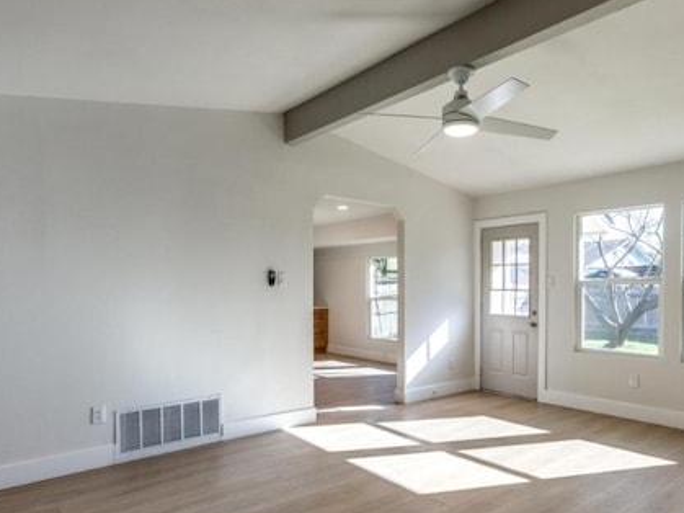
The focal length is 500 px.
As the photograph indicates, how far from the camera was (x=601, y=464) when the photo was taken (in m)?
3.52

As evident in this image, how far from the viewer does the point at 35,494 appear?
3361 mm

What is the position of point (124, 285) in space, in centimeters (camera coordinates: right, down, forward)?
(-163, 23, 396)

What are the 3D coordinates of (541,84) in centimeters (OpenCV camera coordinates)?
(137, -117, 340)

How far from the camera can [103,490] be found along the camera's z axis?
3379mm

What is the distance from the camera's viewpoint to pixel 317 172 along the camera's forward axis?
16.3ft

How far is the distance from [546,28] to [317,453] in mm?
3296

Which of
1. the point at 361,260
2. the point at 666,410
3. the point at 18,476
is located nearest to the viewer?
the point at 18,476

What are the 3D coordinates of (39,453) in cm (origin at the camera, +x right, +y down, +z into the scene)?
(-207, 137, 360)

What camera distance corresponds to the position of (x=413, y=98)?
3.96m

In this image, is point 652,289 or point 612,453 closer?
point 612,453

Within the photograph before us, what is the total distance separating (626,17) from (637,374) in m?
3.49

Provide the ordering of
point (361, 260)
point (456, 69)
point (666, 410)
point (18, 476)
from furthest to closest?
point (361, 260) > point (666, 410) > point (18, 476) > point (456, 69)

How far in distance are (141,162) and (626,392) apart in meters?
4.89

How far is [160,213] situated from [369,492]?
2.64m

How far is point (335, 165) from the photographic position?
5108 mm

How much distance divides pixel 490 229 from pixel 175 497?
4.54 m

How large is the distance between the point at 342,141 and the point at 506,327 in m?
2.95

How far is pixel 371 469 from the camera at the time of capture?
3.58 m

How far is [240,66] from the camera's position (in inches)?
136

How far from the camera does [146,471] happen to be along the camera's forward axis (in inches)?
146
